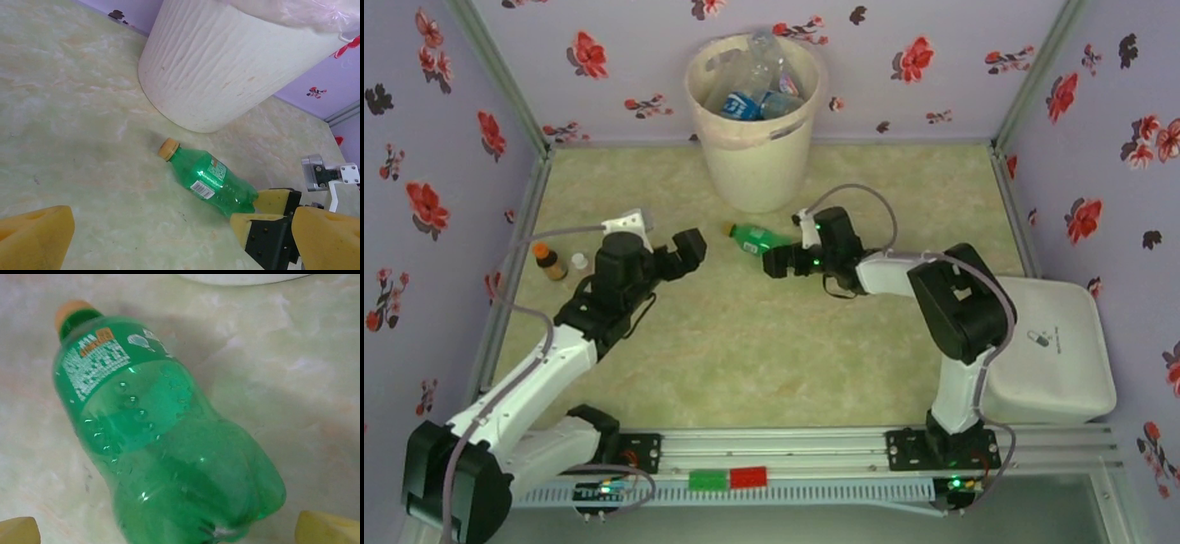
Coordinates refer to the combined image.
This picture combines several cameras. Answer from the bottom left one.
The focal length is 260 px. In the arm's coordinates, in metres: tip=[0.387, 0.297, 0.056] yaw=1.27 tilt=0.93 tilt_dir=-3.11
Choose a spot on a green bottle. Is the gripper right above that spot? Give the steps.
Green bottle: pixel (160, 459)
Going straight down, the gripper lands at: (166, 526)
Offset right in the image ≈ 0.005 m (measured in the arm's xy plane; from this camera angle, the point appears left of the landing spot)
Offset up in the image ≈ 0.019 m
Image right, in the arm's axes = (cos(yaw), sin(yaw)) = (cos(1.27), sin(1.27)) = (0.296, 0.955)
Image up, in the arm's axes = (-sin(yaw), cos(yaw)) = (-0.955, 0.296)
Move = offset right · image right + offset up · image up = 0.005 · (0.296, 0.955) + 0.019 · (-0.955, 0.296) = (-0.017, 0.010) m
Goal = tip + move = (0.387, 0.297) + (-0.017, 0.010) = (0.370, 0.307) m
Distance to move = √((-0.017)² + 0.010²) = 0.01972 m
Lined up (within 0.02 m)? 0.01972 < 0.02, so yes
